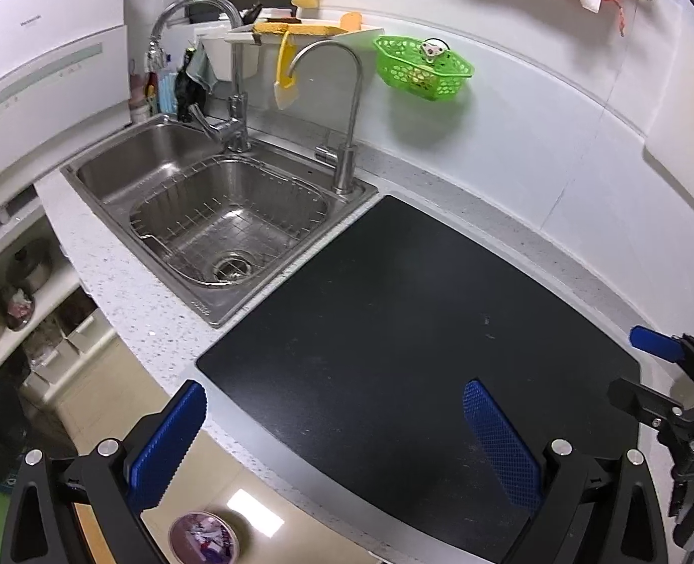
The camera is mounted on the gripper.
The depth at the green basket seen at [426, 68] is 341 mm.
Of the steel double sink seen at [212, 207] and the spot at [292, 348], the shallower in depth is the spot at [292, 348].
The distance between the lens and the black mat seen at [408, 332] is 373 mm.
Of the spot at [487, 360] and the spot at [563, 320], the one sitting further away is the spot at [563, 320].
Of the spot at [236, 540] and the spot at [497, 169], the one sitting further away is the spot at [236, 540].
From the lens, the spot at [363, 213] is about 517 mm away.
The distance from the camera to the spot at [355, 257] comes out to 441 mm.
